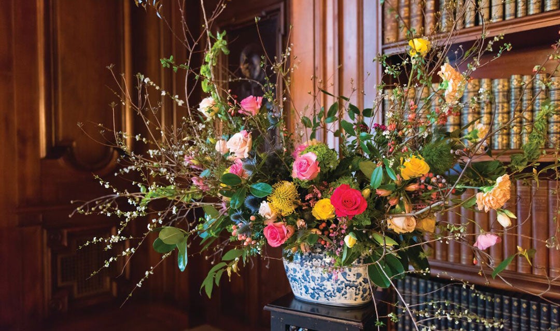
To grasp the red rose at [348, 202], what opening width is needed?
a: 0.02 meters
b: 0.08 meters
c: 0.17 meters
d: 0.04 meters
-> b: 0.08 meters
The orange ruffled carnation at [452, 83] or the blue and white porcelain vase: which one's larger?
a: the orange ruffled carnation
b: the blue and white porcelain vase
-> b: the blue and white porcelain vase
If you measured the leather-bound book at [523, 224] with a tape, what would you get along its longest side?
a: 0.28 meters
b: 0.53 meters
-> a: 0.28 meters
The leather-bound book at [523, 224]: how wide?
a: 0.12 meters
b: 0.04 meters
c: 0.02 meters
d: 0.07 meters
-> b: 0.04 meters
